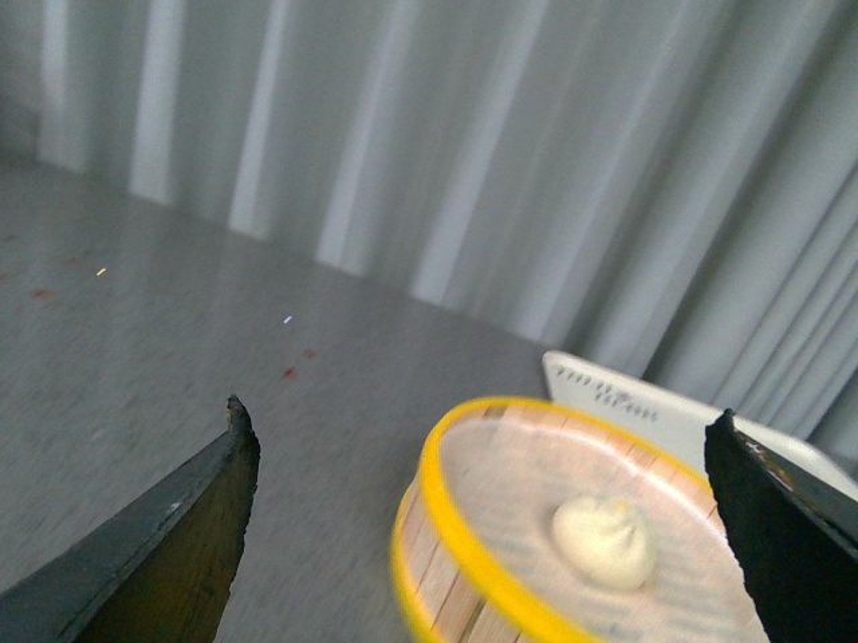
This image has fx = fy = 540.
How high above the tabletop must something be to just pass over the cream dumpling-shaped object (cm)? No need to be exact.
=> It reaches 6 cm.
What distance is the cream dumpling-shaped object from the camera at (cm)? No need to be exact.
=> It's about 29 cm away.
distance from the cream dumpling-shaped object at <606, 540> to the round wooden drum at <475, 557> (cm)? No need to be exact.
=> My estimate is 10 cm.
